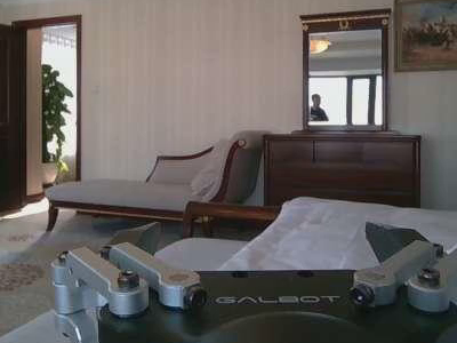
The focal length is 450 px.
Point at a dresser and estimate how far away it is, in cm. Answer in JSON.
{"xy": [363, 167], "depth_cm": 325.7}
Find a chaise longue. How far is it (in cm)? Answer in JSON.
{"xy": [218, 174], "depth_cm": 340.2}
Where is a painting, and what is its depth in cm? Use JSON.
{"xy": [455, 30], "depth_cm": 347.6}
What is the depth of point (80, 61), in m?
4.635
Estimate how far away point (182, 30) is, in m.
4.257
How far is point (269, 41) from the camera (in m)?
3.979
